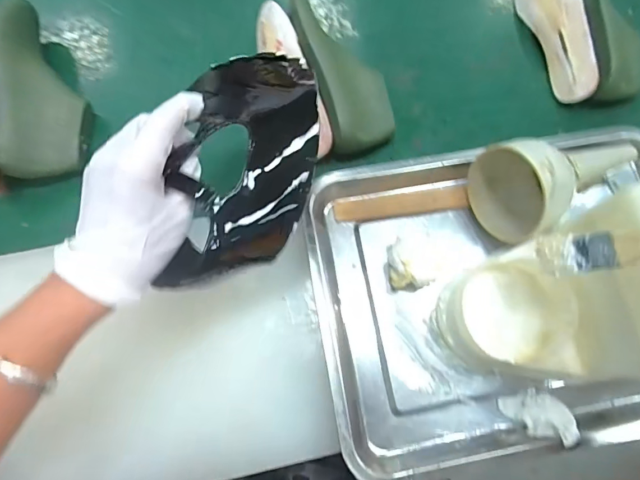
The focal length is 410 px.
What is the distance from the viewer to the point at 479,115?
1.671 ft

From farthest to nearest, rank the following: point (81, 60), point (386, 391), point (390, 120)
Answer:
point (81, 60) → point (390, 120) → point (386, 391)

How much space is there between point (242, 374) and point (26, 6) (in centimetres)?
50.5

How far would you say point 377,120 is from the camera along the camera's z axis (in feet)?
1.564

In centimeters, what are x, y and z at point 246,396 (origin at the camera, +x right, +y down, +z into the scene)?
(-6.7, 14.4, 38.6)

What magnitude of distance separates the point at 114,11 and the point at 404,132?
42.4 centimetres

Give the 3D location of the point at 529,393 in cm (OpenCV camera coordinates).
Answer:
(19.3, 14.1, 36.9)

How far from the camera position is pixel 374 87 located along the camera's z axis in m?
0.484

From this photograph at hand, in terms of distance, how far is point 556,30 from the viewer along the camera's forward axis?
51.4 cm

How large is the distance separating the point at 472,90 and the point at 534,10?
5.66 inches

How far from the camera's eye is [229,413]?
0.385 m

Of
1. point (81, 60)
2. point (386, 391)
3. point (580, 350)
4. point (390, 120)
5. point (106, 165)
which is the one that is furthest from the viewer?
point (81, 60)

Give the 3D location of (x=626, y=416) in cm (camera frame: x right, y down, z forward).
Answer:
(29.7, 17.0, 38.3)

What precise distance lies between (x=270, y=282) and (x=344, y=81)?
242 millimetres

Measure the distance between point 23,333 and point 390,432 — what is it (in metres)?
0.287

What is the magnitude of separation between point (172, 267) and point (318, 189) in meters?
0.175

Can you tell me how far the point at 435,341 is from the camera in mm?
385

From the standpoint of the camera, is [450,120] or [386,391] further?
[450,120]

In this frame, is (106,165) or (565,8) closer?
(106,165)

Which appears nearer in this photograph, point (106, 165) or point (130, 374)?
point (106, 165)

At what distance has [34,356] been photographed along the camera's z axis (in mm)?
252

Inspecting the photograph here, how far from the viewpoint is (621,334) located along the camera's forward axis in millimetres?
284

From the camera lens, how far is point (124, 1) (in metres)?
0.574
